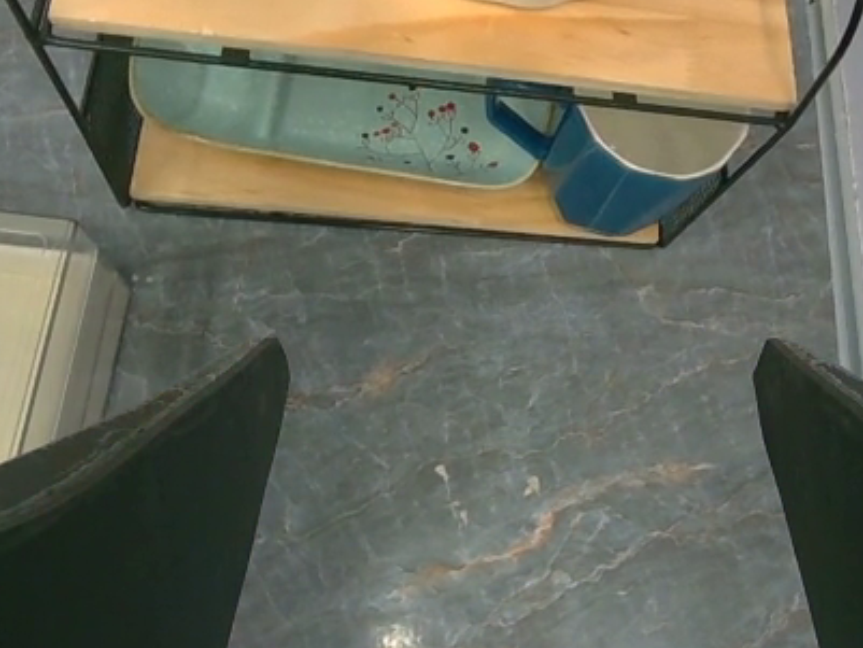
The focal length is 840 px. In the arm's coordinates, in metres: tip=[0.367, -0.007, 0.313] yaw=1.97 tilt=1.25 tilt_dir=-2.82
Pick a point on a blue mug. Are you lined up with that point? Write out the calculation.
Blue mug: pixel (631, 162)
Where the gripper would land if lowered vertically: (399, 498)
Error right in the image ≈ 0.085 m
Error up in the image ≈ 0.130 m
Image right, in the arm's axes = (cos(yaw), sin(yaw)) = (cos(1.97), sin(1.97)) = (-0.389, 0.921)
Image up, in the arm's axes = (-sin(yaw), cos(yaw)) = (-0.921, -0.389)
Move = error right × image right + error up × image up = 0.085 × (-0.389, 0.921) + 0.130 × (-0.921, -0.389) = (-0.153, 0.028) m
New position = tip + move = (0.367, -0.007) + (-0.153, 0.028) = (0.214, 0.021) m
Distance to move = √((-0.153)² + 0.028²) = 0.156 m
Lined up (within 0.02 m)? 0.156 ≥ 0.02, so no
